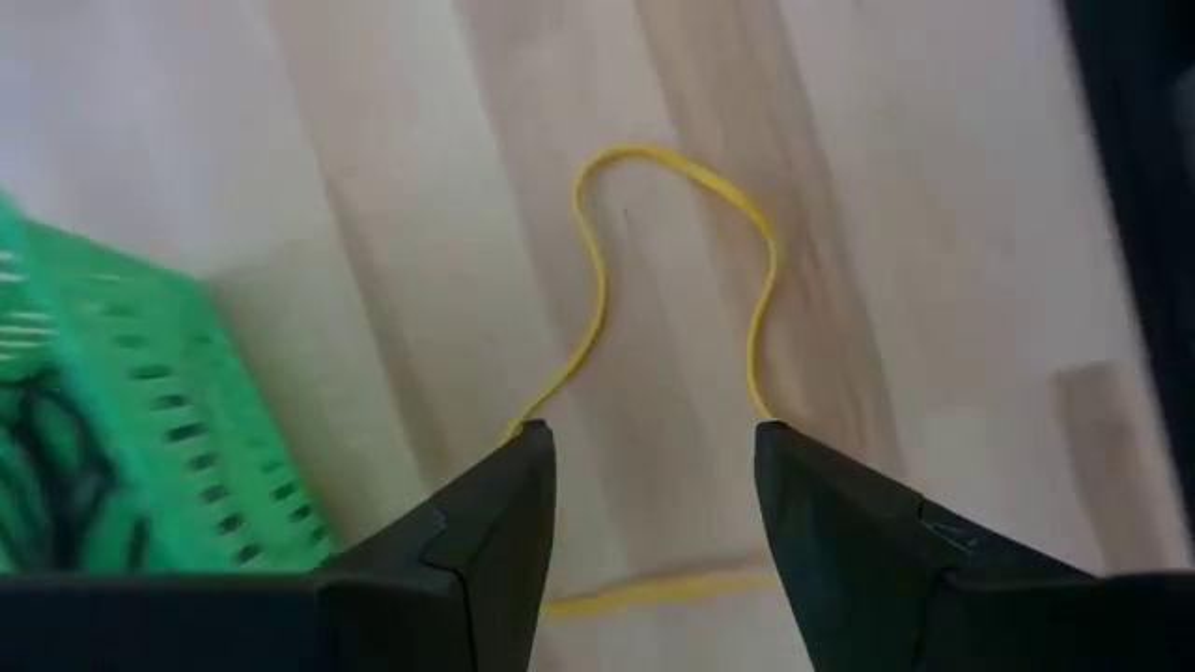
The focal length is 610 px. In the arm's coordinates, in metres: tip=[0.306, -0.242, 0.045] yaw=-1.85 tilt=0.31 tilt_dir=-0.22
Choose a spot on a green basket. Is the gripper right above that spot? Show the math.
Green basket: at (109, 318)
Spot straight below the gripper: (646, 408)
Gap right in the picture ≈ -0.104 m
Gap up in the picture ≈ 0.023 m
Picture right, in the arm's axes = (cos(yaw), sin(yaw)) = (cos(-1.85), sin(-1.85)) = (-0.276, -0.961)
Picture up, in the arm's axes = (-sin(yaw), cos(yaw)) = (0.961, -0.276)
Move = gap right · picture right + gap up · picture up = -0.104 · (-0.276, -0.961) + 0.023 · (0.961, -0.276) = (0.051, 0.094) m
Goal = tip + move = (0.306, -0.242) + (0.051, 0.094) = (0.357, -0.148) m
Length of the move = √(0.051² + 0.094²) = 0.107 m
Lined up (within 0.02 m)? 0.107 ≥ 0.02, so no
